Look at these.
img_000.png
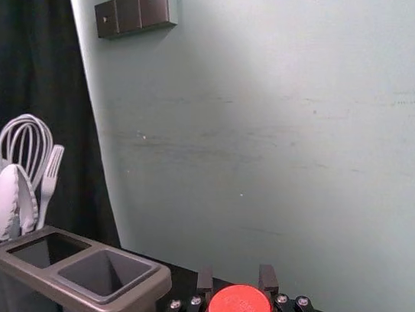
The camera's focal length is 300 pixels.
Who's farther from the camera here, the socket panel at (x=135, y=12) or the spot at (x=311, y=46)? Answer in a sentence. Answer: The socket panel at (x=135, y=12) is further.
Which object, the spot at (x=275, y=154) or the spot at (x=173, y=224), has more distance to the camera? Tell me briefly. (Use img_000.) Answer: Looks like the spot at (x=173, y=224).
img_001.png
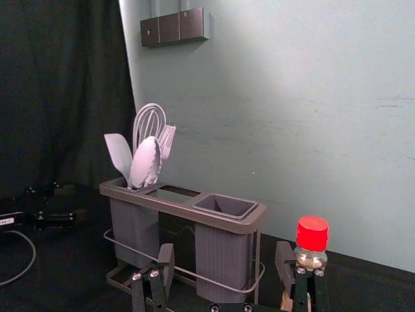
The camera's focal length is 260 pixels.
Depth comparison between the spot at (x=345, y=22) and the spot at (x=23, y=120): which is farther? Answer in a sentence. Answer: The more distant is the spot at (x=23, y=120).
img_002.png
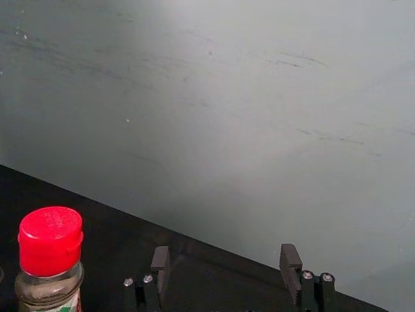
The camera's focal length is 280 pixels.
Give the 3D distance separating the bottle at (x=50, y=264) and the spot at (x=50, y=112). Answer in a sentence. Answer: It's about 74.4 cm.
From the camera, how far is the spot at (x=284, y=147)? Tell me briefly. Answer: About 62.5 cm.
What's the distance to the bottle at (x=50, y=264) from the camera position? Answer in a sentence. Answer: I'd estimate 13.7 cm.
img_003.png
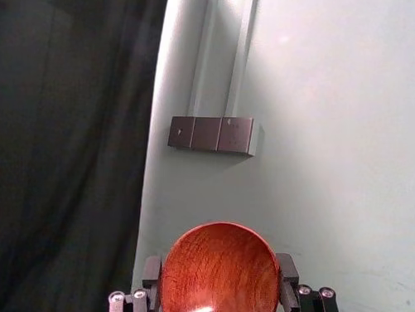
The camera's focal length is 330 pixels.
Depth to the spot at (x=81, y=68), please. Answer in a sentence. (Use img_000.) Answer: That's 88.7 cm.
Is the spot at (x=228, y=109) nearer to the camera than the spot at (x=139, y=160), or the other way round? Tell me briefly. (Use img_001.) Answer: The spot at (x=139, y=160), by the look of it.
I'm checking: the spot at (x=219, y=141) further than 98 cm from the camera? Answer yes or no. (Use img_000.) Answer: no
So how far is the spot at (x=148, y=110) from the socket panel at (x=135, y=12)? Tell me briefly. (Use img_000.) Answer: Just about 25.6 cm.
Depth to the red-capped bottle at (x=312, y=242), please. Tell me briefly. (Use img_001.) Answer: Looks like 25.0 cm.
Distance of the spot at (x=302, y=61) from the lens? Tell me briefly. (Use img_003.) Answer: Somewhere near 76.0 cm.
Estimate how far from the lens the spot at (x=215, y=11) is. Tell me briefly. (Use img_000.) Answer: Looks like 70.8 cm.
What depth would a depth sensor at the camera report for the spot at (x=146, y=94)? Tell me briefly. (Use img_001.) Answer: Roughly 100.7 cm from the viewpoint.
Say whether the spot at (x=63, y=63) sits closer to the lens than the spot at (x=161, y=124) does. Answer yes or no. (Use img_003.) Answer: yes
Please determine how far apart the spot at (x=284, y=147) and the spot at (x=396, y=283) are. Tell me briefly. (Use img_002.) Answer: roughly 42.3 cm
